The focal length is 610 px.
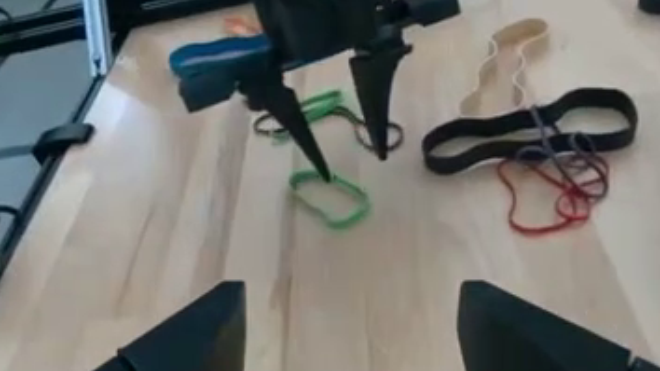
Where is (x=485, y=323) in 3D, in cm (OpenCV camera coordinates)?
(2.4, 2.2, 9.5)

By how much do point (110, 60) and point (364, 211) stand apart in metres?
0.410

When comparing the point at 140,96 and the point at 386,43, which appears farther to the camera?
the point at 140,96

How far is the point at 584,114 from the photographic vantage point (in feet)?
1.460

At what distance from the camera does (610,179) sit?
1.292ft

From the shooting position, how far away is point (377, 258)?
0.384 m

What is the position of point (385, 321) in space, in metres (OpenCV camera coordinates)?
(0.031, 0.078, 0.346)

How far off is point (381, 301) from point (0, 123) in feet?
8.239

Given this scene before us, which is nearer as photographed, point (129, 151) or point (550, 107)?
point (550, 107)

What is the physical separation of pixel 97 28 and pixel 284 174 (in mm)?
352

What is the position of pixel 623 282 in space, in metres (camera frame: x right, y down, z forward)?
(0.159, 0.053, 0.335)

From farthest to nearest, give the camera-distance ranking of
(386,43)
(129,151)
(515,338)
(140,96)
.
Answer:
(140,96) → (129,151) → (386,43) → (515,338)

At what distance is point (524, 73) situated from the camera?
1.638 ft

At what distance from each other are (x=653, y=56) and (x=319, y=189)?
27.9 cm

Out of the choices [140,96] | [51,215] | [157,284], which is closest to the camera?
[157,284]

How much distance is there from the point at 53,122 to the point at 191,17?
185.1cm

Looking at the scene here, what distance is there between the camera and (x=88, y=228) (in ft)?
1.523

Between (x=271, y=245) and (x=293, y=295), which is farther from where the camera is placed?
(x=271, y=245)

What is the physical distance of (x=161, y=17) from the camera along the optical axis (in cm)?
73.7

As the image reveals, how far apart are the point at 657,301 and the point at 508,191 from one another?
0.372ft

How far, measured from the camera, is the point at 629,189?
0.385m

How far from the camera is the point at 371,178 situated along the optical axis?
442 millimetres

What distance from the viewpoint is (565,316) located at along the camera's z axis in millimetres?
327
